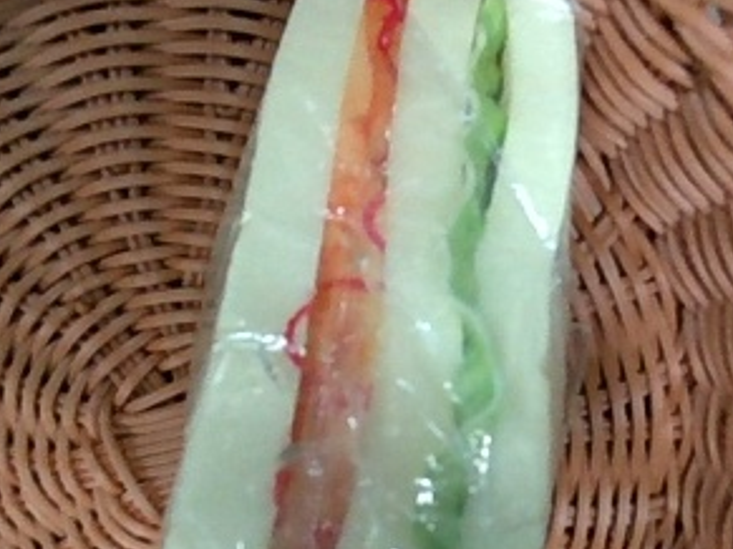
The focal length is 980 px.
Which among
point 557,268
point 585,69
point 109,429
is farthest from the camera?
point 109,429

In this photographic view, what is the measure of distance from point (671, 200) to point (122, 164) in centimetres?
11.6

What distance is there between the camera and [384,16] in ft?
0.52

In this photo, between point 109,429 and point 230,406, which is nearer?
point 230,406

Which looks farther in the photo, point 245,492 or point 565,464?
point 565,464

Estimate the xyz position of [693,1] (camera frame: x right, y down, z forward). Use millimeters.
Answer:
(53, -45, 154)

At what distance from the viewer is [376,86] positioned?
0.15m

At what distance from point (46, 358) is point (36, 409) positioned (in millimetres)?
13

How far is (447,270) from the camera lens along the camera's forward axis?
0.14 m

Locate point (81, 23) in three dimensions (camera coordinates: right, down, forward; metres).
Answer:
(-0.058, -0.052, 0.210)

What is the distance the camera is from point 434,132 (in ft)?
0.48

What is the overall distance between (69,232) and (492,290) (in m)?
0.12

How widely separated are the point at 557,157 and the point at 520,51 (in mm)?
20

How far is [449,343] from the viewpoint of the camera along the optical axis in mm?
130

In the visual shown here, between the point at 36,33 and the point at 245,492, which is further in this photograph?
the point at 36,33

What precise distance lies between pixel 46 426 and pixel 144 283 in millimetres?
41

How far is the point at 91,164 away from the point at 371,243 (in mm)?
103

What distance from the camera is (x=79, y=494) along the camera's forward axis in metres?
0.23

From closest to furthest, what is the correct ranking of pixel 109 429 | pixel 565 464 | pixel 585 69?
pixel 585 69
pixel 565 464
pixel 109 429

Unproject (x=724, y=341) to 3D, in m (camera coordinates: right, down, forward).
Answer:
(0.073, 0.014, 0.191)

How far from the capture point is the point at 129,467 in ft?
0.75

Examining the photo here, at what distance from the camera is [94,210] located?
22.0 centimetres

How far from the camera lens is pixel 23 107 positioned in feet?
0.71
